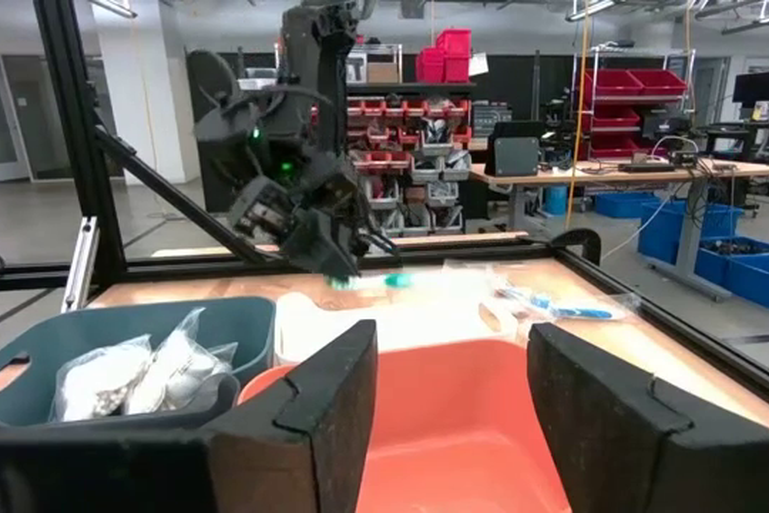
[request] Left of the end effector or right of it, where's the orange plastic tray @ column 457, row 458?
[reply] right
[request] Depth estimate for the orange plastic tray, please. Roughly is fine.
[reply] 14 inches
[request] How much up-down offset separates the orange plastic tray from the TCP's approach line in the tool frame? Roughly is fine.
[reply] down by 9 inches
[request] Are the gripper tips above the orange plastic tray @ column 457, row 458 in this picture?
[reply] yes
